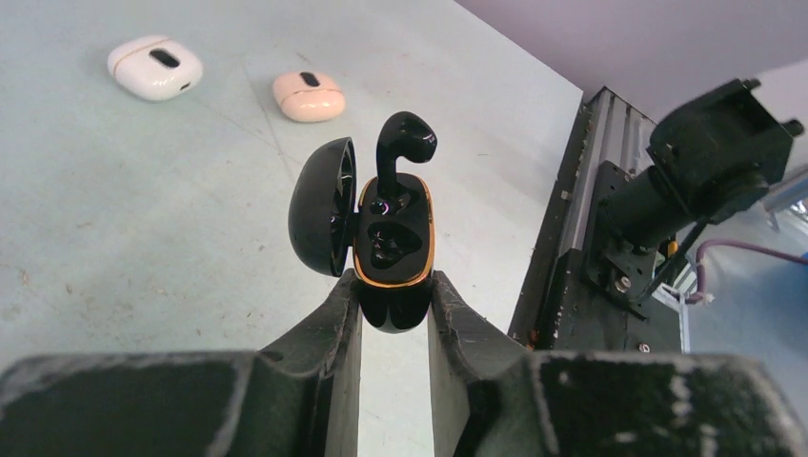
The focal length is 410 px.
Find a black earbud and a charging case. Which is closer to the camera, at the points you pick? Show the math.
Black earbud: at (408, 140), depth ≈ 12.5 cm
Charging case: at (152, 66), depth ≈ 26.5 cm
Compare the depths: 12.5 < 26.5
Answer: black earbud
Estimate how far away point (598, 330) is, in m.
0.321
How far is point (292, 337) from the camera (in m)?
0.088
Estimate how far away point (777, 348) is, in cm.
40.9
